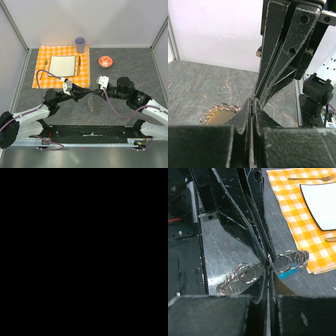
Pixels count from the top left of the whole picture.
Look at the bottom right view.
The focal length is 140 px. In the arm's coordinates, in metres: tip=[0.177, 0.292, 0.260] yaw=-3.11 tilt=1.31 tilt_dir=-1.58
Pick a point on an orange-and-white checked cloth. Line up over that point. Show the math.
Orange-and-white checked cloth: at (288, 210)
Where the gripper would land: (257, 298)
Offset right in the image ≈ 0.102 m
Offset up in the image ≈ 0.305 m
Image right, in the arm's axes = (cos(yaw), sin(yaw)) = (cos(-3.11), sin(-3.11)) = (-1.000, -0.032)
Image up, in the arm's axes = (-sin(yaw), cos(yaw)) = (0.032, -1.000)
Move = offset right × image right + offset up × image up = 0.102 × (-1.000, -0.032) + 0.305 × (0.032, -1.000) = (-0.092, -0.308) m
Goal = tip + move = (0.177, 0.292) + (-0.092, -0.308) = (0.085, -0.016) m
Length of the move = √((-0.092)² + (-0.308)²) = 0.321 m
Already lined up (within 0.02 m)? 0.321 ≥ 0.02, so no
